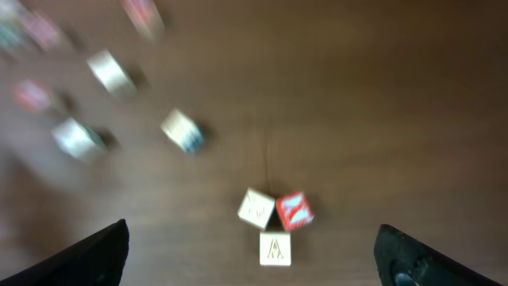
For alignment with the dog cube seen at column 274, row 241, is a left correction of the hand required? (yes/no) No
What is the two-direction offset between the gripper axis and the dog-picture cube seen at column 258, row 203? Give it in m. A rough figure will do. Right by 0.01 meters, down by 0.10 meters
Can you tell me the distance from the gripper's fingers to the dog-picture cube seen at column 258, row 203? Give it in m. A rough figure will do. 0.17 meters
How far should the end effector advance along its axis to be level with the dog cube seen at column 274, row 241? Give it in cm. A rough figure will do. 12 centimeters
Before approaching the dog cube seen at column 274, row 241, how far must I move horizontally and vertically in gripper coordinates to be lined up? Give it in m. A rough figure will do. Right by 0.02 meters, down by 0.12 meters
